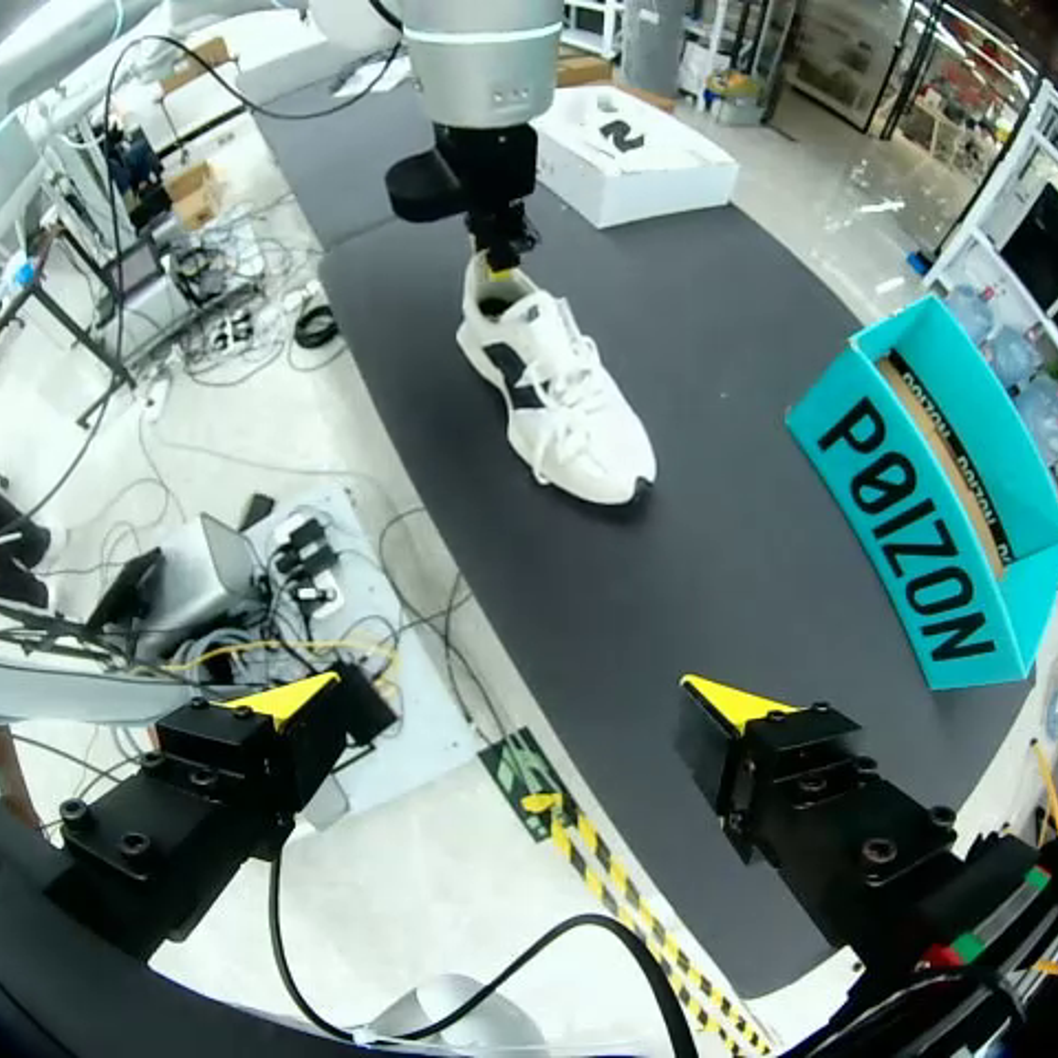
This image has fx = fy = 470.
> How wide is the sneaker at (x=565, y=397) where the fingers would close on it in cm? Round it.
Around 10 centimeters
> Please tell me the depth of the sneaker at (x=565, y=397) as seen from the camera. I need it in cm. Round it.
Around 41 centimeters
